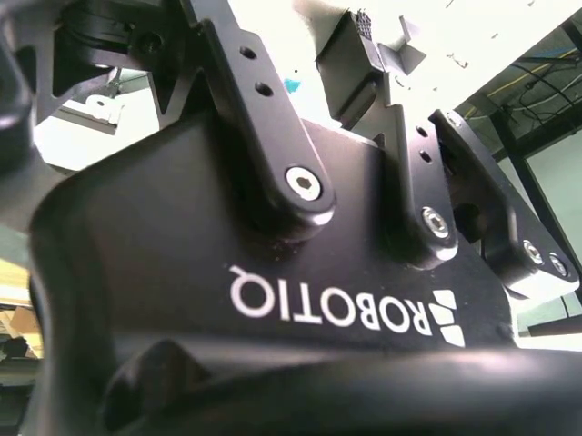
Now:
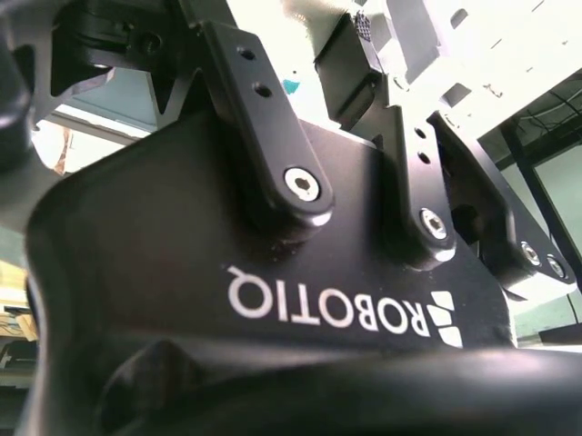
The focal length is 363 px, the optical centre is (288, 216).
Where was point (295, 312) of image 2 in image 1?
moved
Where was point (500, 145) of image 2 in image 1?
[492, 137]
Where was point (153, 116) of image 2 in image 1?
hidden
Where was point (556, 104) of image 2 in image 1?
[550, 94]
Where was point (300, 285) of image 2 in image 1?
moved
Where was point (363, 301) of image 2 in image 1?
moved
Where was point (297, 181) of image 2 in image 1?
moved
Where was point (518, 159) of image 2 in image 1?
[510, 151]
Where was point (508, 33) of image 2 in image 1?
out of view
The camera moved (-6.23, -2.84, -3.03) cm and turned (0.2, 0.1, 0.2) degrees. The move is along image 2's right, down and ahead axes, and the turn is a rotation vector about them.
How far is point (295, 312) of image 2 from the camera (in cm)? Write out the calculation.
Same point in image 1: it moved, so can't triangulate
Depth by eye ~ 6.8 cm
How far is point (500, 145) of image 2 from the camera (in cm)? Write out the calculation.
Same point in image 1: (492, 137)
Lens distortion: small
Without the rotation = (492, 137) rotated by (-0.2, -0.1, -0.2) degrees = (491, 138)
Shift in x = 491 - 500 = -9 px, too small to triangulate
Depth by eye ~ 174.7 cm
